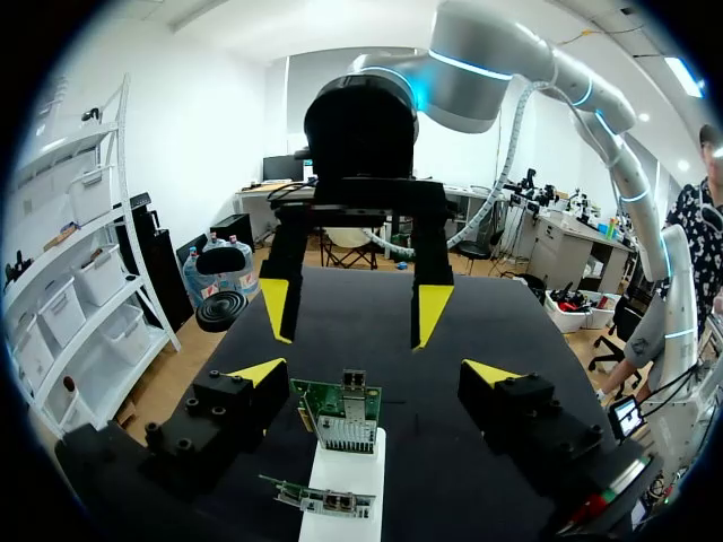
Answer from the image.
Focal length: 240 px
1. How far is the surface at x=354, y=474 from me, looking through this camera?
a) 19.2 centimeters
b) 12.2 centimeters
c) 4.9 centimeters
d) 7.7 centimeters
a
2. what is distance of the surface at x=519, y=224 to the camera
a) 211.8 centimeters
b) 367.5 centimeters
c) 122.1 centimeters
a
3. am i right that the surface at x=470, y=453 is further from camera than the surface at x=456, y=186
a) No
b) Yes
a
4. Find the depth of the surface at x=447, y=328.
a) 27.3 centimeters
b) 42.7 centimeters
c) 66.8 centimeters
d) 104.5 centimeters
b
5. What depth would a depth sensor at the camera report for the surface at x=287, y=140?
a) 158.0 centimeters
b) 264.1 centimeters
b
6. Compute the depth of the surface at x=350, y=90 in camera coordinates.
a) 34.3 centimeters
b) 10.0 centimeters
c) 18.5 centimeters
b
